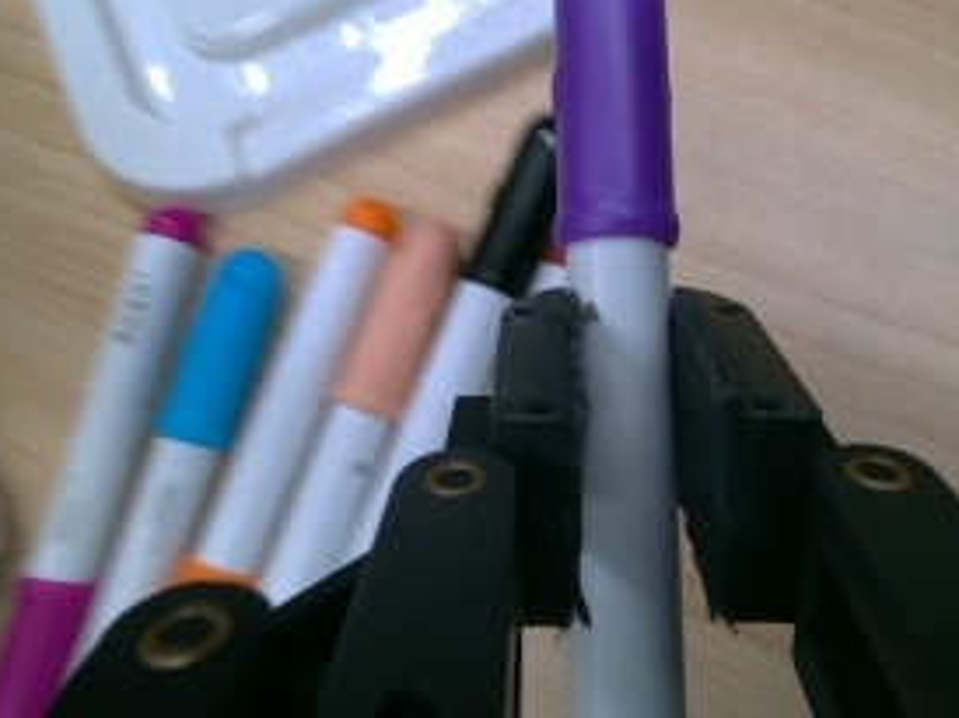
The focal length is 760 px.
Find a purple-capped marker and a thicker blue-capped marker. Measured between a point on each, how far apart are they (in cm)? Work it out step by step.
Purple-capped marker: at (610, 82), depth ≈ 10.0 cm
Thicker blue-capped marker: at (225, 348), depth ≈ 17.7 cm
Offset across the image ≈ 9.3 cm
Depth offset = 17.7 - 10.0 = 7.7 cm
Straight-line distance = sqrt(offset across the image^2 + depth offset^2) = sqrt(9.3^2 + 7.7^2) = 12.1 cm
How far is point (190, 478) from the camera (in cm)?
17.0
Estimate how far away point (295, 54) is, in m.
0.205
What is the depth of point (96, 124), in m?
0.201
